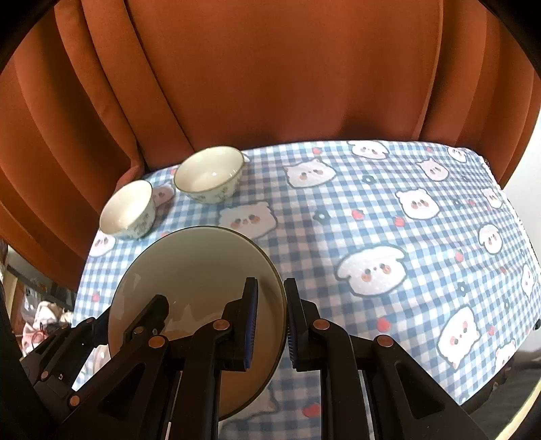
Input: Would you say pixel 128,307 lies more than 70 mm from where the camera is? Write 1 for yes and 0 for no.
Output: 1
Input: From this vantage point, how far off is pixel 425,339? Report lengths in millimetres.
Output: ~196 mm
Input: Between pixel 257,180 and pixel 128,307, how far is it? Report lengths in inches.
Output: ~12.9 in
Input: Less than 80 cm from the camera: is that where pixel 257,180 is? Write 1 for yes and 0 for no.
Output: 1
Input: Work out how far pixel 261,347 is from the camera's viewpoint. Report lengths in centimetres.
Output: ~10.0 cm
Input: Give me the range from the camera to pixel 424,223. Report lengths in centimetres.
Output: ~30.2 cm
